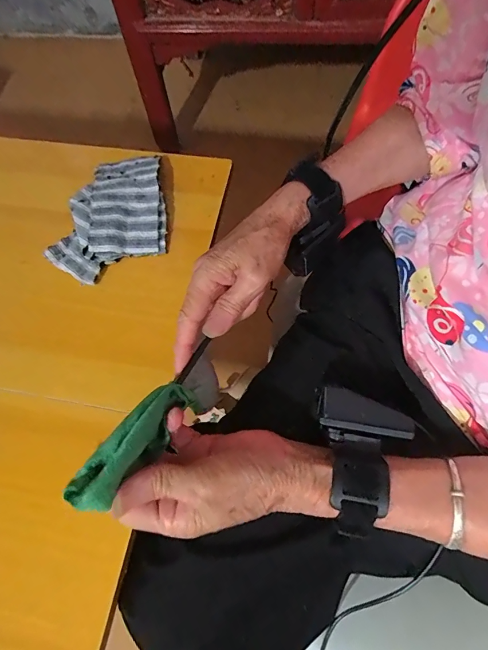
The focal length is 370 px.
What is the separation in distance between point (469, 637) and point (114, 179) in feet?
1.812

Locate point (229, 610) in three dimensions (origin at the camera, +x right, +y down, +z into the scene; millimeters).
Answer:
(-10, 190, 248)

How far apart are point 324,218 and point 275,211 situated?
5.4 centimetres

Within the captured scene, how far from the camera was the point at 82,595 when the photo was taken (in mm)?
264

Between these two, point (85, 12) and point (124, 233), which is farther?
point (85, 12)

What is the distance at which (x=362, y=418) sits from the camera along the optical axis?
259mm

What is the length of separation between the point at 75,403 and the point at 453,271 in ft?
1.042

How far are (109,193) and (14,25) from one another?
1343 millimetres

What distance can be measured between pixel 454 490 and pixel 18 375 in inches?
13.93

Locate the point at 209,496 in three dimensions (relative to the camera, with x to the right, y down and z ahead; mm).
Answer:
(-20, 100, 219)

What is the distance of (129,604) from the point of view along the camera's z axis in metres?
0.256

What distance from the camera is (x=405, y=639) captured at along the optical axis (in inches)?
12.76

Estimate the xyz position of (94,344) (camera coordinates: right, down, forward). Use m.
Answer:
(-0.139, 0.018, 0.348)

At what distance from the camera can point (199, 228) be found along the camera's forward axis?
391 millimetres

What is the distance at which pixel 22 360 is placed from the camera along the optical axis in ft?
1.130

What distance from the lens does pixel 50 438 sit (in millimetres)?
313

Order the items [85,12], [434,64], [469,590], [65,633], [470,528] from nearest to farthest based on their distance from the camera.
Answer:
[470,528]
[65,633]
[434,64]
[469,590]
[85,12]

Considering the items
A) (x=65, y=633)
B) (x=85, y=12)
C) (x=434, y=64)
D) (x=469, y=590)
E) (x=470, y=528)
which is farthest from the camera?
(x=85, y=12)

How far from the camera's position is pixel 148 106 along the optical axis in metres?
1.016

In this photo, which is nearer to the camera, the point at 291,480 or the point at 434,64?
the point at 291,480

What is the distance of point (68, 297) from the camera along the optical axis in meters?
0.365

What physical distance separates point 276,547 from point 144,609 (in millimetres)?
98
